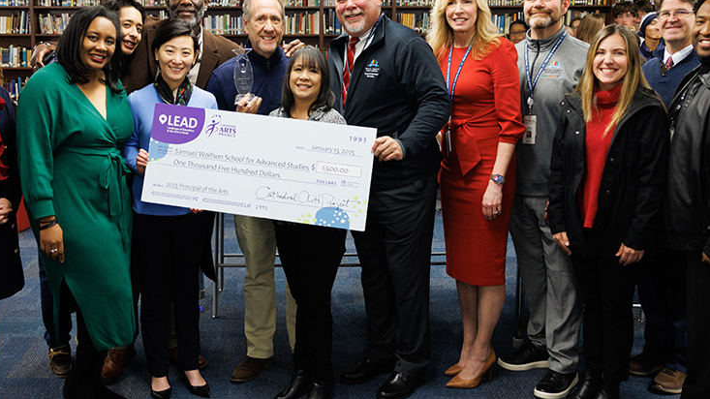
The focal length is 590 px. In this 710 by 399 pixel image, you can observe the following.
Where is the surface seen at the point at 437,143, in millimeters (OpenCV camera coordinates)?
(352, -238, 2541)

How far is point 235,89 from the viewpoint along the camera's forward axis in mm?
2662

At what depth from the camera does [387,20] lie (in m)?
2.46

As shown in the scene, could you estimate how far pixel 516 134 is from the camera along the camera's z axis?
7.81ft

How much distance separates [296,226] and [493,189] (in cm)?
81

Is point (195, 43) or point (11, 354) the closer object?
point (195, 43)

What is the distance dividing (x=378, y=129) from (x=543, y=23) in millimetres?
856

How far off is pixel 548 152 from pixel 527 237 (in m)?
0.39

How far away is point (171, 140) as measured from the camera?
2.26 metres

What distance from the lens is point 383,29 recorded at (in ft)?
7.89

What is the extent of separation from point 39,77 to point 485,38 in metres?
1.68

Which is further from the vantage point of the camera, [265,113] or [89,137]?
[265,113]

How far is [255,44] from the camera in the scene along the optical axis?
8.68 ft

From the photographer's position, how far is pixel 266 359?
2.81 metres

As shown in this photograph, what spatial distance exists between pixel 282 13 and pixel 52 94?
1.06 meters

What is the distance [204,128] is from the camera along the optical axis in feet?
7.46

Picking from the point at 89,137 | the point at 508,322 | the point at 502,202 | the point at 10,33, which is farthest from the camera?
the point at 10,33

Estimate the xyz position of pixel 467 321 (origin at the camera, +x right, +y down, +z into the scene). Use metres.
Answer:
(0.51, 0.55, 2.72)

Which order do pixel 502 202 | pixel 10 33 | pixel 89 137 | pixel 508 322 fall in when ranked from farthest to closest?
1. pixel 10 33
2. pixel 508 322
3. pixel 502 202
4. pixel 89 137

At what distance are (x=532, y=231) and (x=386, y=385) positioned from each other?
92cm

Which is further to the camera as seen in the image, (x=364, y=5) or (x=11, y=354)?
(x=11, y=354)

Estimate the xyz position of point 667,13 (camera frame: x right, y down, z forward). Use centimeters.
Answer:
(143, -85, 272)

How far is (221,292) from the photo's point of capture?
12.9ft
